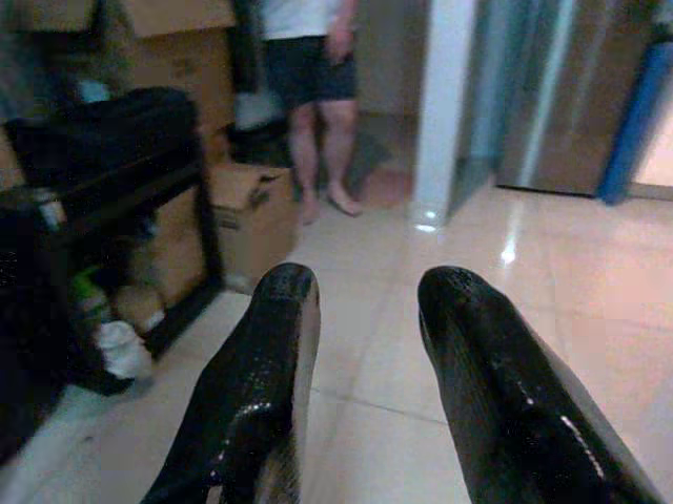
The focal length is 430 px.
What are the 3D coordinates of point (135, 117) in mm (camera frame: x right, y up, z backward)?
(-447, 290, -941)

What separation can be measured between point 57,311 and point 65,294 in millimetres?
44

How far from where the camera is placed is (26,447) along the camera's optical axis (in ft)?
3.107

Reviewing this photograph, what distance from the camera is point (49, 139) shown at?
0.902 m

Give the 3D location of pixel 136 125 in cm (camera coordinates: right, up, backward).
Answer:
(-44.1, 27.0, -93.5)

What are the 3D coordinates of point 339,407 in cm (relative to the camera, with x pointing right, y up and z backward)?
(0.6, -38.0, -100.9)

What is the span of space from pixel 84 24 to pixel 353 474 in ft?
4.027

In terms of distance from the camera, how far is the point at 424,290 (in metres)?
0.103

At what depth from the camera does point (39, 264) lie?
842mm

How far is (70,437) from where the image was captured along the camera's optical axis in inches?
37.86

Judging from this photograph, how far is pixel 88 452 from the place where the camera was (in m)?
0.930

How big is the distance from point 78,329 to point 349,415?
627 millimetres

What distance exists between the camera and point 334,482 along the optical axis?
34.00 inches

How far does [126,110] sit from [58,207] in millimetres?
255

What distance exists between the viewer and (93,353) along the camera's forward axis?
3.089 feet

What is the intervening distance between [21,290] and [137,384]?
0.355 metres

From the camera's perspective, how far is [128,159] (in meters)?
0.937

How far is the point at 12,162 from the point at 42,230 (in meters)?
0.161
